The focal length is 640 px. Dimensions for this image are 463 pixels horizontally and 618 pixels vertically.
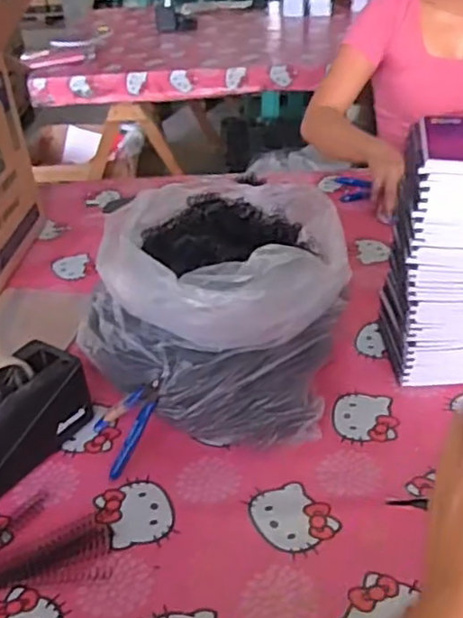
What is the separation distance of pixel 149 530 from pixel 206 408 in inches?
5.50

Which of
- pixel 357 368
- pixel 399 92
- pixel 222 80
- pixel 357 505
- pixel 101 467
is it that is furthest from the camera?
pixel 222 80

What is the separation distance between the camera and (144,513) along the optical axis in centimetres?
64.0

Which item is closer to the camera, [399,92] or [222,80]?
[399,92]

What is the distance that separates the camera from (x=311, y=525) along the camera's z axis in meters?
0.62

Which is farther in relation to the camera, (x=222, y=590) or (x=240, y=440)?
(x=240, y=440)

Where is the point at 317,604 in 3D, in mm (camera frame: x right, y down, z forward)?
(77, 263, 548)

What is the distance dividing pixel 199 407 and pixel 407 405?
0.25 meters

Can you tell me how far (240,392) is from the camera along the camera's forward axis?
0.70m

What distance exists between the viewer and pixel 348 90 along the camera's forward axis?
1.34 m

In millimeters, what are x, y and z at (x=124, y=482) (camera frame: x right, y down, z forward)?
(-115, 187, 677)

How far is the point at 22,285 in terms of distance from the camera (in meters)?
1.05

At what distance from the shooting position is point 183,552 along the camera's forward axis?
1.972ft

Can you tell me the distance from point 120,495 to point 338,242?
0.41 m

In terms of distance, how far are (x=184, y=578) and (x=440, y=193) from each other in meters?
0.44

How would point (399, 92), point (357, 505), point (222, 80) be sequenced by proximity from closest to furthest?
point (357, 505) < point (399, 92) < point (222, 80)

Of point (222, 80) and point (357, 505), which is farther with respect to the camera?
point (222, 80)

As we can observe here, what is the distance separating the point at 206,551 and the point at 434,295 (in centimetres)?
36.8

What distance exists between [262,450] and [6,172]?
0.67 m

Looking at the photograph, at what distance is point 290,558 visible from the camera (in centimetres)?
58.8

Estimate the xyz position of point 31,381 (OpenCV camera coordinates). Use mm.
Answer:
(-215, 79, 687)

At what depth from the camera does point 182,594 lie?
0.56m

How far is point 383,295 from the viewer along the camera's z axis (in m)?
0.84
